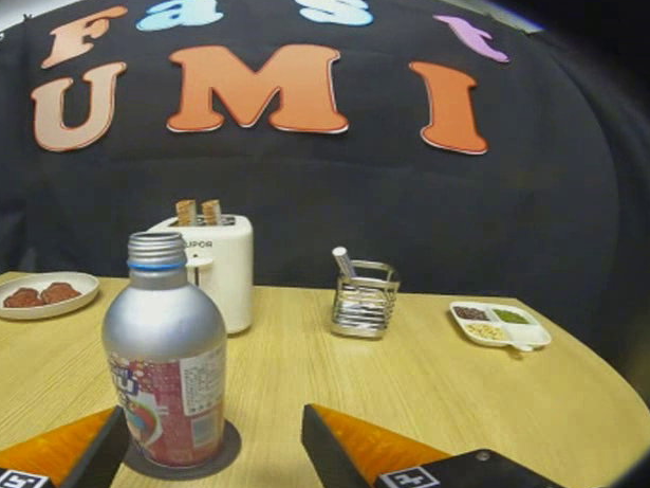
(1) what's the real distance the dark round coaster at (x=204, y=471) to the spot at pixel (x=125, y=210)
Solution: 65.9 centimeters
(2) Report the point-to-point distance between the spot at pixel (x=333, y=195) and the spot at pixel (x=297, y=391).
Solution: 46.8 centimeters
(3) Guess how far the spot at pixel (x=160, y=137) is from the lens.
Solution: 62.9 centimeters
